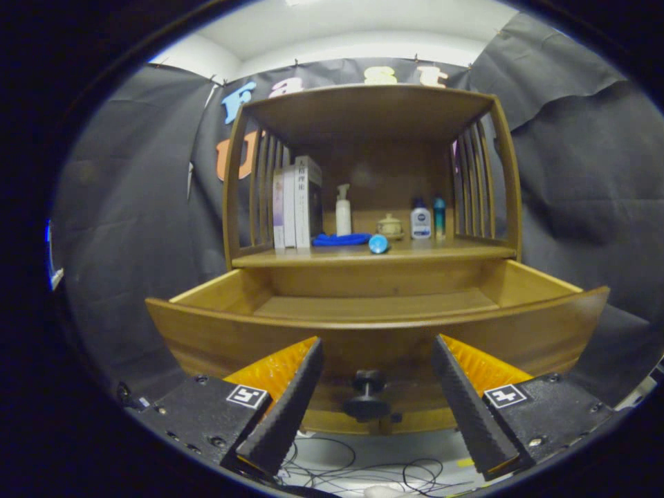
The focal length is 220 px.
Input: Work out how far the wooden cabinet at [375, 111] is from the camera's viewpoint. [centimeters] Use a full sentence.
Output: Relative to the camera, the wooden cabinet at [375, 111] sits at a depth of 42.3 centimeters.
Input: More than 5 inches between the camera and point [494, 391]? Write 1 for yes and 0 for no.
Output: 0
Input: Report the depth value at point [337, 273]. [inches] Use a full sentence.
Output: From the lens, point [337, 273] is about 18.7 inches away.
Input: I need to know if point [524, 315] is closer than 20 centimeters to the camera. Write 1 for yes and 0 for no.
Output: 1
